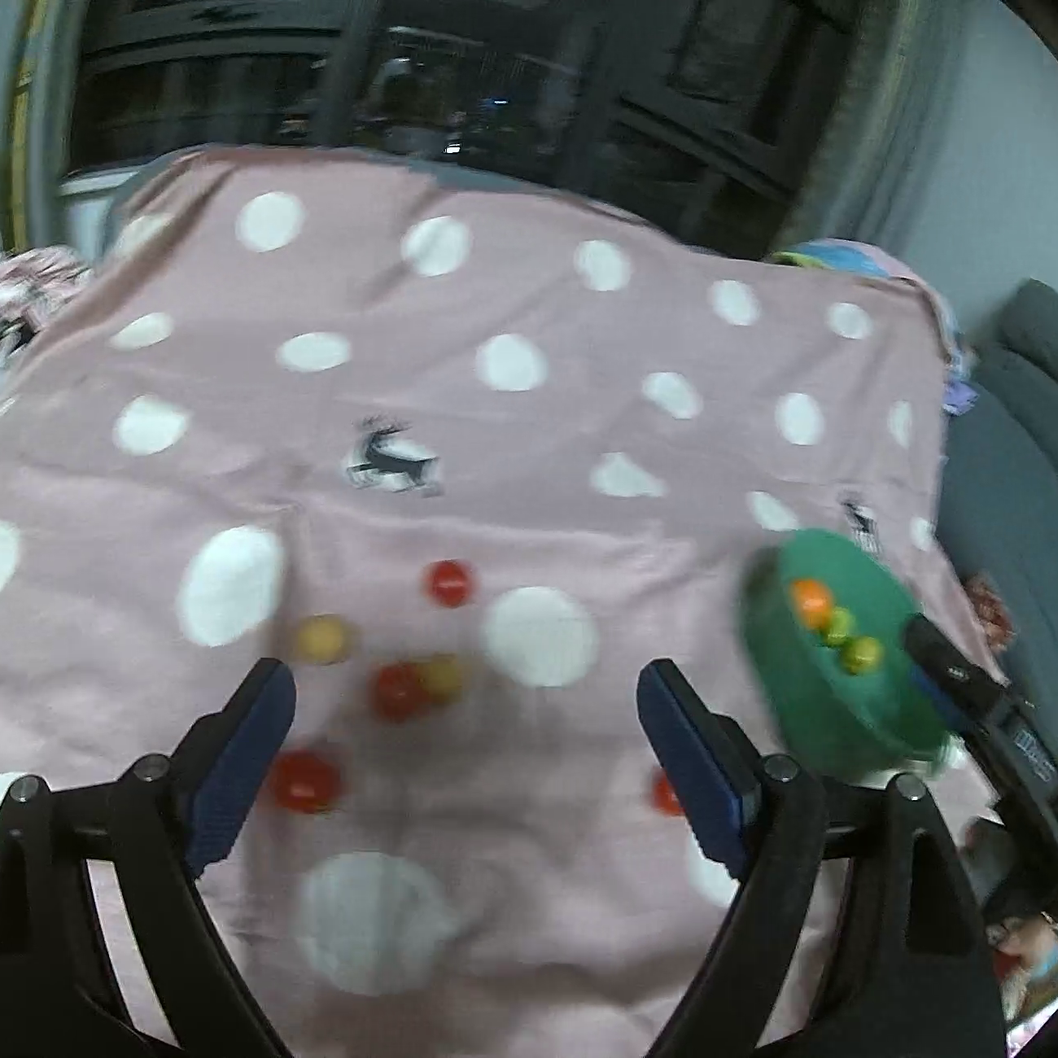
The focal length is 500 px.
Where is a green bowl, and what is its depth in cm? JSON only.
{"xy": [847, 725], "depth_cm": 20.8}
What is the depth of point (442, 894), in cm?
17.7
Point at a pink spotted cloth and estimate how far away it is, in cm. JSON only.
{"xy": [617, 413], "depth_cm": 49.1}
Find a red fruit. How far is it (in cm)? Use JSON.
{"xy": [400, 696], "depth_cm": 22.6}
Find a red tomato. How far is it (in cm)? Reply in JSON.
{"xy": [305, 780], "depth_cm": 18.3}
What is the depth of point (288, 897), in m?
0.156
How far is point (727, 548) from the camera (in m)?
0.385
